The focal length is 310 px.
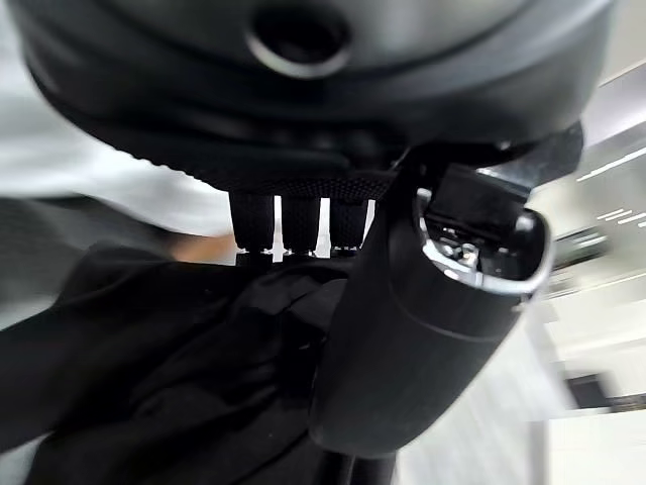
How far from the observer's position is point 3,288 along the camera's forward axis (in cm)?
17.1

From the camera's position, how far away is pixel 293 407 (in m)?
0.122

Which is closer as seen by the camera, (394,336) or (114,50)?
(114,50)

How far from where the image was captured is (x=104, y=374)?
0.349 feet

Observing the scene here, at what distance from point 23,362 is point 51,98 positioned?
92mm

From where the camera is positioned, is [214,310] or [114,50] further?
[214,310]

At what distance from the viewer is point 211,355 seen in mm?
117

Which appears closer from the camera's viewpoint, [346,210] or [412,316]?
[412,316]

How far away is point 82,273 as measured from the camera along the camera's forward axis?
137 mm

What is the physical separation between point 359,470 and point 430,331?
0.106m

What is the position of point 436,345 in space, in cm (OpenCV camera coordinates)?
(2.4, 2.2, 7.3)

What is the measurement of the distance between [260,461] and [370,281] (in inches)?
3.59

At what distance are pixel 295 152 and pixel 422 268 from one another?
36 millimetres

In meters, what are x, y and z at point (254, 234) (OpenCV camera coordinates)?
(-0.038, -0.009, 0.140)

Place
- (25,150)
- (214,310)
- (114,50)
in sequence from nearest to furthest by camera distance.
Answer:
(114,50), (214,310), (25,150)

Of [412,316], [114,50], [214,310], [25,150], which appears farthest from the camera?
[25,150]

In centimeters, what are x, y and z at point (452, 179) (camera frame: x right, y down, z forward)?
(2.5, -1.6, 6.7)

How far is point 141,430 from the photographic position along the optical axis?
0.341ft

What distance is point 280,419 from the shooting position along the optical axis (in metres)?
0.122

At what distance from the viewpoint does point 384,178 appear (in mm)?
82

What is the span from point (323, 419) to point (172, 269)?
0.089 metres

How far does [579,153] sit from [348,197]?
0.062 metres

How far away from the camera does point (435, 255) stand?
6.4 centimetres
